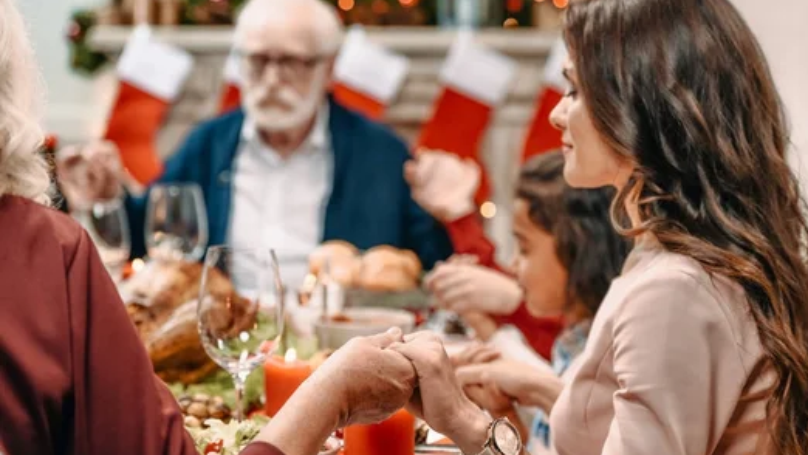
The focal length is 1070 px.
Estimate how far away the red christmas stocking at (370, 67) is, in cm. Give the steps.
Opposite edges: (380, 45), (349, 108)
True span ≈ 27.1 cm
Span in the image = √((380 − 349)² + (108 − 45)²) = 70 px
Distance from the camera = focal length × true span ÷ span in the image = 1070 × 27.1 ÷ 70 = 414.2 cm
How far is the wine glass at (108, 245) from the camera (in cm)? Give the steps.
Opposite edges: (73, 209), (119, 282)
True span ≈ 17.9 cm
Span in the image = √((119 − 73)² + (282 − 209)²) = 86 px
Distance from the camera = focal length × true span ÷ span in the image = 1070 × 17.9 ÷ 86 = 222.7 cm
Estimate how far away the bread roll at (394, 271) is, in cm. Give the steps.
Opposite edges: (359, 269), (422, 269)
True span ≈ 13.8 cm
Span in the image = 422 − 359 = 63 px
Distance from the camera = focal length × true span ÷ span in the image = 1070 × 13.8 ÷ 63 = 234.4 cm
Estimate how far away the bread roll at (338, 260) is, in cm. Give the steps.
Opposite edges: (309, 263), (360, 263)
True span ≈ 11.3 cm
Span in the image = 360 − 309 = 51 px
Distance from the camera = focal length × true span ÷ span in the image = 1070 × 11.3 ÷ 51 = 237.1 cm
